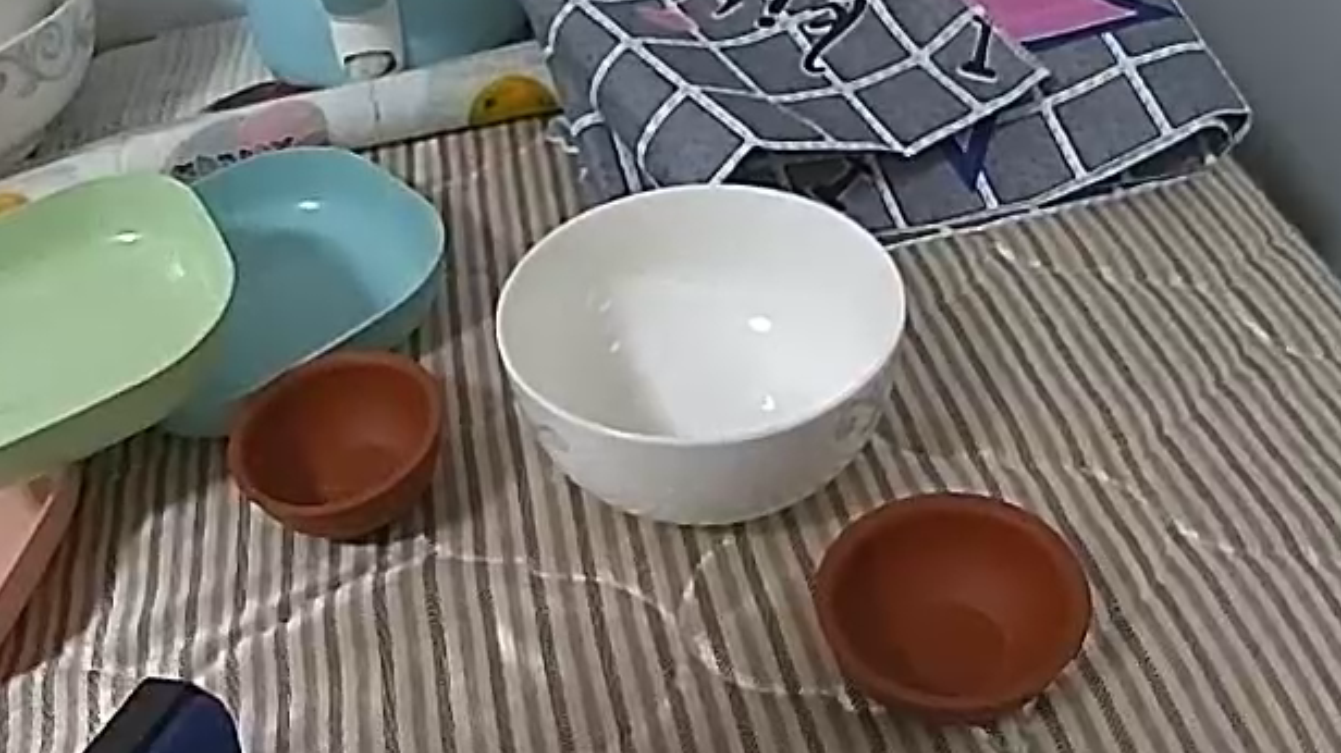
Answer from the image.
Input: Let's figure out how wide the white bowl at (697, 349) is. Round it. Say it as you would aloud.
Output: twelve centimetres
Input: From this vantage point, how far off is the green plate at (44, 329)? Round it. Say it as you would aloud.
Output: forty-four centimetres
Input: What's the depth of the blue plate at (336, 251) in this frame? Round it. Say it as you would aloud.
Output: fifty-one centimetres
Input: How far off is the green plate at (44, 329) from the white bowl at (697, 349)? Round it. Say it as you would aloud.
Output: twenty-four centimetres
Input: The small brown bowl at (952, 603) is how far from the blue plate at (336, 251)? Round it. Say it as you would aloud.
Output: twenty-nine centimetres
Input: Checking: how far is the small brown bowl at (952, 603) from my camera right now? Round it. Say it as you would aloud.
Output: thirty-seven centimetres
